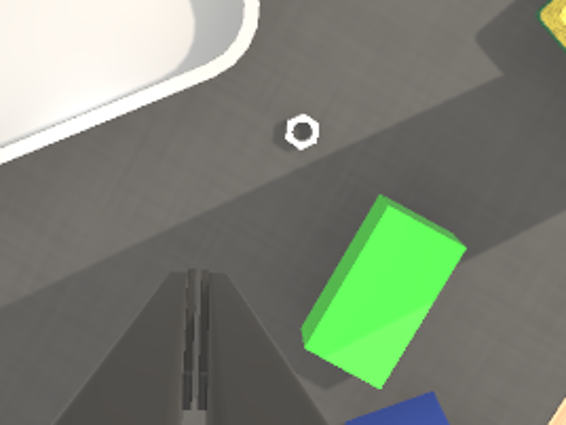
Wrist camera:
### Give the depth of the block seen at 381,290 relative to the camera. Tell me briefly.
Roughly 0.395 m from the viewpoint.

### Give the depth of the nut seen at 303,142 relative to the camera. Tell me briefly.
Roughly 0.401 m from the viewpoint.

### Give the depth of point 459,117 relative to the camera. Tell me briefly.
Roughly 0.408 m from the viewpoint.

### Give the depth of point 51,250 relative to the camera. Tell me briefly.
Roughly 0.414 m from the viewpoint.

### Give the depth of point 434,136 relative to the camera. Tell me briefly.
Roughly 0.409 m from the viewpoint.

